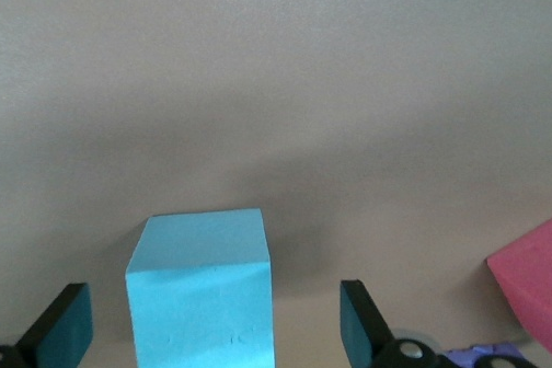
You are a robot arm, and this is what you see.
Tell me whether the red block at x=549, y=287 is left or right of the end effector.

Right!

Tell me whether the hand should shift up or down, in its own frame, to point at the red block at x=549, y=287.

The gripper should go down.

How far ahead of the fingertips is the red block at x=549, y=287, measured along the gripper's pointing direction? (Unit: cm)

Approx. 4.4 cm.

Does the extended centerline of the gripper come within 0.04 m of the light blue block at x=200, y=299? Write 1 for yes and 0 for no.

1

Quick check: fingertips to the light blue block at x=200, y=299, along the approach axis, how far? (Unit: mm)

13 mm or so.

